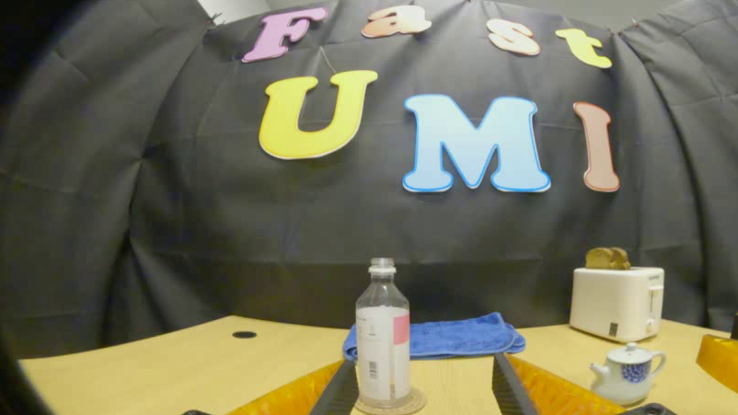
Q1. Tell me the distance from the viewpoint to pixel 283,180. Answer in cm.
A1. 79 cm

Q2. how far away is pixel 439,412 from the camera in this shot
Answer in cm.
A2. 28 cm

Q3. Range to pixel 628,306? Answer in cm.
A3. 38 cm

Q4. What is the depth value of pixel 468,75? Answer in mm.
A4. 790 mm

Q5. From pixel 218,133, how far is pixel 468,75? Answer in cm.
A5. 81 cm

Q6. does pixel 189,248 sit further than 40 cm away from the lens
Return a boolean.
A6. true

